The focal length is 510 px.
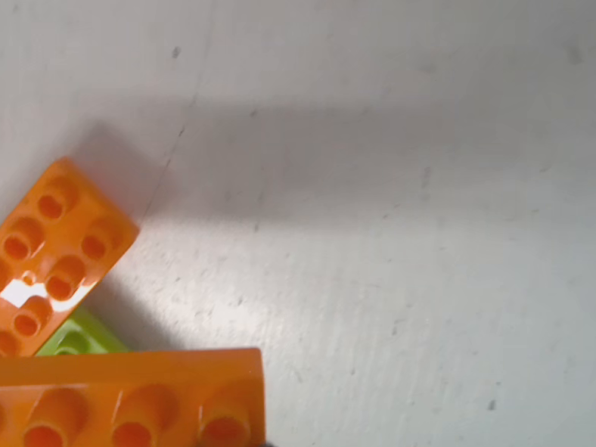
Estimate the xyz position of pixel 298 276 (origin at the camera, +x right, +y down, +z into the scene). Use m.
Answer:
(-0.001, 0.013, 0.143)

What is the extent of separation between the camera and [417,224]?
145 millimetres

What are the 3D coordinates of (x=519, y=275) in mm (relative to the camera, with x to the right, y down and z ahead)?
(56, 12, 155)

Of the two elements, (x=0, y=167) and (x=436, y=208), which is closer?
(x=0, y=167)

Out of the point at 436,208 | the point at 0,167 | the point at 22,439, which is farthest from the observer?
the point at 436,208

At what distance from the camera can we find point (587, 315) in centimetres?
16.2

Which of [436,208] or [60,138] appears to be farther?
[436,208]

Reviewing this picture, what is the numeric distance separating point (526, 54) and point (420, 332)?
2.82 inches

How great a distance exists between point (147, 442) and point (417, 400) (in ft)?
0.282

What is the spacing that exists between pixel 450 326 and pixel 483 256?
0.020 metres

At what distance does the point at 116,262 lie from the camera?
130 mm

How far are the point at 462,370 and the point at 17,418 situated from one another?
119 mm

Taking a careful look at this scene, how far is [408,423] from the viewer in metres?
0.165

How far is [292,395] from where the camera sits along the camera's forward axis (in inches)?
6.08

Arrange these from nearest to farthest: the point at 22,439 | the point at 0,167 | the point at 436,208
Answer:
1. the point at 22,439
2. the point at 0,167
3. the point at 436,208

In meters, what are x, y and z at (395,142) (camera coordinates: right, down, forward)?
(0.023, -0.019, 0.136)

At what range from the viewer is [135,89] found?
0.387 feet

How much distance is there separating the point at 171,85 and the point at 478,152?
3.09 inches

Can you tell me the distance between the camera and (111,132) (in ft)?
0.394

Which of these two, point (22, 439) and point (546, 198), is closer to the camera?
point (22, 439)

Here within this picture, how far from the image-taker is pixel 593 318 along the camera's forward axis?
0.535 ft

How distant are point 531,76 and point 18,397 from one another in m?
0.136

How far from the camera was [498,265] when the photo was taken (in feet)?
0.502
